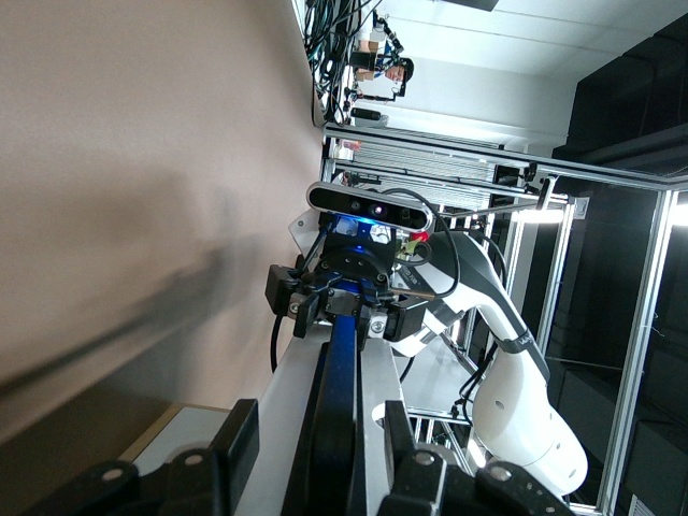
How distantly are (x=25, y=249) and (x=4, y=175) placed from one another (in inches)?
1.41

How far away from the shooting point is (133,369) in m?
0.317

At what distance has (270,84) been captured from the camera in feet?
1.982

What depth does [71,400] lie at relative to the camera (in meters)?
0.247

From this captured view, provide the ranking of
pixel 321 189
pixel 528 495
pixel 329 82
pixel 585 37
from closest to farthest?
pixel 528 495 < pixel 321 189 < pixel 329 82 < pixel 585 37

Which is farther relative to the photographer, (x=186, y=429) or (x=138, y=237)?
(x=186, y=429)

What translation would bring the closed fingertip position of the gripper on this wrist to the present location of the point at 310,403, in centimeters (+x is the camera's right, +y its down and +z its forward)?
(-0.8, 0.6, 3.6)

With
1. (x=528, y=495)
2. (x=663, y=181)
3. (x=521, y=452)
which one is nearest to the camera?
(x=528, y=495)

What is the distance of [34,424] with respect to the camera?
0.714ft

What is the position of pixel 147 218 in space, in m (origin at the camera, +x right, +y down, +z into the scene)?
(-0.147, -0.032, 0.306)

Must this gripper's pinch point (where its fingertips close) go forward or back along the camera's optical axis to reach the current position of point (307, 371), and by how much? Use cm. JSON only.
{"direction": "forward", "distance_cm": 6.8}

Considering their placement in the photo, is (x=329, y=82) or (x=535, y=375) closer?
(x=535, y=375)

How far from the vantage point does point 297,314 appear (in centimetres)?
27.9

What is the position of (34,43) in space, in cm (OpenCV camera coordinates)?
(-13.8, -9.7, 18.3)

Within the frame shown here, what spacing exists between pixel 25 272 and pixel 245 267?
421 millimetres

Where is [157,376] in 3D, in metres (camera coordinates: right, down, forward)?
(-0.167, 0.100, 0.364)

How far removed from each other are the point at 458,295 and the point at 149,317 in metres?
0.382

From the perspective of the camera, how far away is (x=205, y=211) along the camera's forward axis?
42.3 cm

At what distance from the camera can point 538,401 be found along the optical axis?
24.10 inches

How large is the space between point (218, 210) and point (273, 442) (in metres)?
0.338

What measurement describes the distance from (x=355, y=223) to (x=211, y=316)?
0.231m

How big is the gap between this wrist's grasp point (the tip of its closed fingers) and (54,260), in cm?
16.3

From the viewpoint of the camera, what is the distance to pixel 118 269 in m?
0.276

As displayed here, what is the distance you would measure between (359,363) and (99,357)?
0.554 ft

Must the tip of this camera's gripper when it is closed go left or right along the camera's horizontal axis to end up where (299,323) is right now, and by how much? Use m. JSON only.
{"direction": "left", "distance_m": 0.022}

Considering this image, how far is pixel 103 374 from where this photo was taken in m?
0.277

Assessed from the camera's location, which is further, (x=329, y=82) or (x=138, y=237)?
(x=329, y=82)
